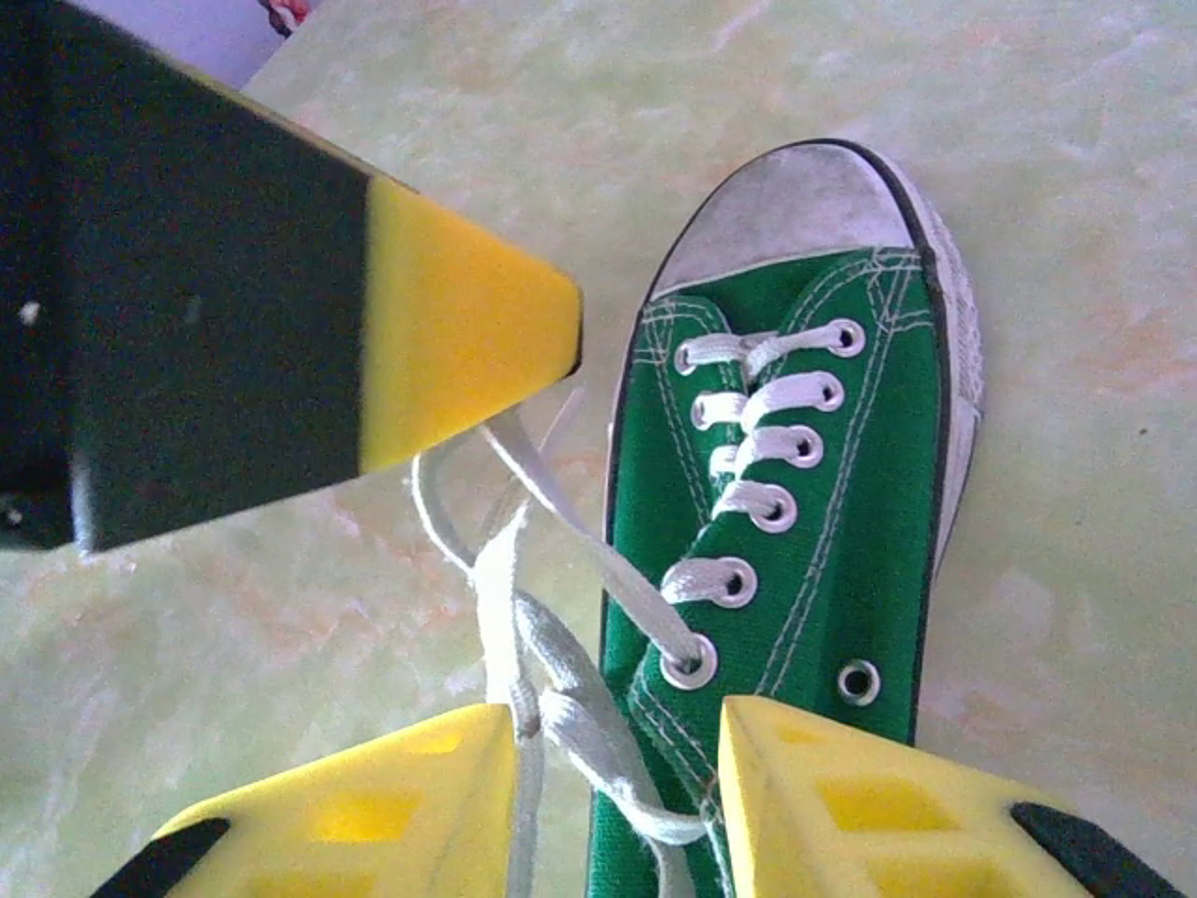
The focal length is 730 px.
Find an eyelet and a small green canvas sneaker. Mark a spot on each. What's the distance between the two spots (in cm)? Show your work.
Eyelet: at (857, 681), depth ≈ 13.3 cm
Small green canvas sneaker: at (799, 403), depth ≈ 15.2 cm
Difference across the image ≈ 5.3 cm
Depth difference = 15.2 − 13.3 = 1.9 cm
Straight-line distance = √(difference across the image² + depth difference²) = √(5.3² + 1.9²) = 5.6 cm
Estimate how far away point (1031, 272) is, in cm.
19.5
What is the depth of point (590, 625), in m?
0.202
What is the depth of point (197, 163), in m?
0.074
